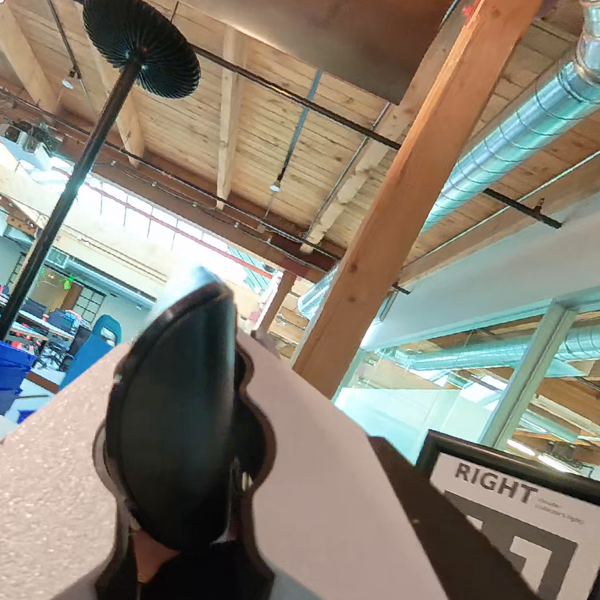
(1) What depth would a depth sensor at the camera report for the spot at x=589, y=46 (feet)? Format: JSON
Solution: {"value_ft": 6.9}
(2) What depth would a depth sensor at the camera report for the spot at x=30, y=17 (feet)? Format: JSON
Solution: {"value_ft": 15.5}
(3) What depth would a depth sensor at the camera report for the spot at x=2, y=563 (feet)? Format: JSON
Solution: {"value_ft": 0.2}
(4) What depth would a depth sensor at the camera report for the spot at x=411, y=373 (feet)? Format: JSON
Solution: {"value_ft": 16.8}
